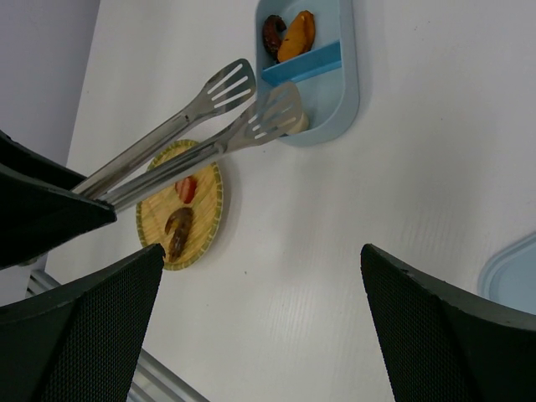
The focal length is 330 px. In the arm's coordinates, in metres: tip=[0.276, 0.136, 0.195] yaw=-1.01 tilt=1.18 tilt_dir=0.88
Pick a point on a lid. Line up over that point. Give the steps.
Lid: at (516, 277)
Spot straight below the gripper: (382, 259)
Gap right in the image ≈ 0.097 m
Gap up in the image ≈ -0.013 m
Image right, in the arm's axes = (cos(yaw), sin(yaw)) = (cos(-1.01), sin(-1.01)) = (0.532, -0.847)
Image up, in the arm's axes = (-sin(yaw), cos(yaw)) = (0.847, 0.532)
Move = gap right × image right + gap up × image up = 0.097 × (0.532, -0.847) + (-0.013) × (0.847, 0.532) = (0.041, -0.089) m
Goal = tip + move = (0.276, 0.136) + (0.041, -0.089) = (0.317, 0.047) m
Length of the move = √(0.041² + (-0.089)²) = 0.098 m
Lined up before moving (within 0.02 m)? 0.098 ≥ 0.02, so no
